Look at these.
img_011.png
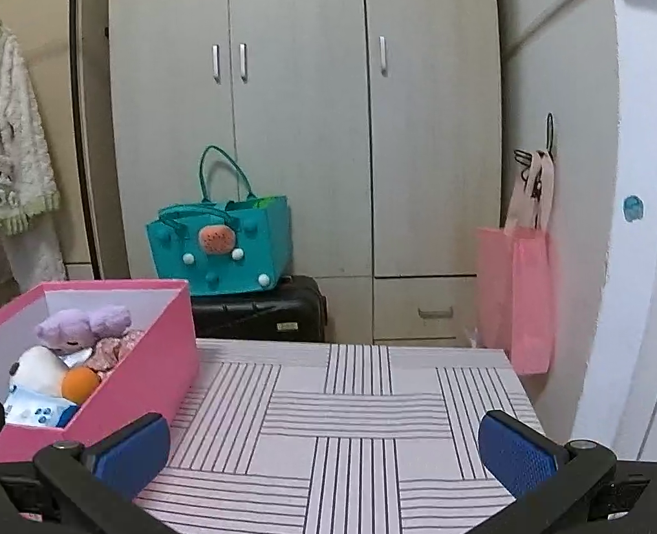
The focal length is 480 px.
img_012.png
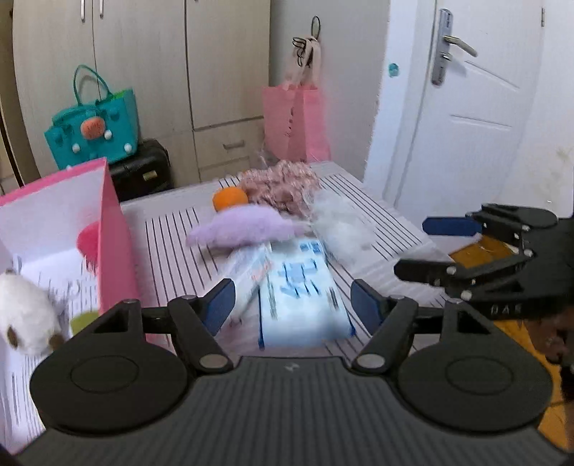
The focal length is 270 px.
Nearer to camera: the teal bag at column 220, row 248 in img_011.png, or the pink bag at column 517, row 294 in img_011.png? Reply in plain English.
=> Comparing the teal bag at column 220, row 248 in img_011.png with the pink bag at column 517, row 294 in img_011.png, the nearer to the camera is the pink bag.
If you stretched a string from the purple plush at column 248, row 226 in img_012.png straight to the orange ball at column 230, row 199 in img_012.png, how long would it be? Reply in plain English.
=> A straight line from the purple plush at column 248, row 226 in img_012.png to the orange ball at column 230, row 199 in img_012.png would be 88mm long.
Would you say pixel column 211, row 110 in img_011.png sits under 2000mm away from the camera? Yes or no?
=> Yes
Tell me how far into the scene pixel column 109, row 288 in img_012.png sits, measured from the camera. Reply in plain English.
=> Along the camera's viewing axis, pixel column 109, row 288 in img_012.png is 135mm out.
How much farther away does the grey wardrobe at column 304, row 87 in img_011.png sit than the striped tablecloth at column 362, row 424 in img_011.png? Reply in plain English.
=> The depth of the grey wardrobe at column 304, row 87 in img_011.png exceeds that of the striped tablecloth at column 362, row 424 in img_011.png by 729mm.
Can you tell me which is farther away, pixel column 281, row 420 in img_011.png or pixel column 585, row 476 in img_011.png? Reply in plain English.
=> Ranking pixel column 281, row 420 in img_011.png and pixel column 585, row 476 in img_011.png by depth, the farther comes out as pixel column 281, row 420 in img_011.png.
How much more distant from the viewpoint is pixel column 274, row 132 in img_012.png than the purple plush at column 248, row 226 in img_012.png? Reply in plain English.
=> From the camera, pixel column 274, row 132 in img_012.png is more distant than the purple plush at column 248, row 226 in img_012.png by 678mm.
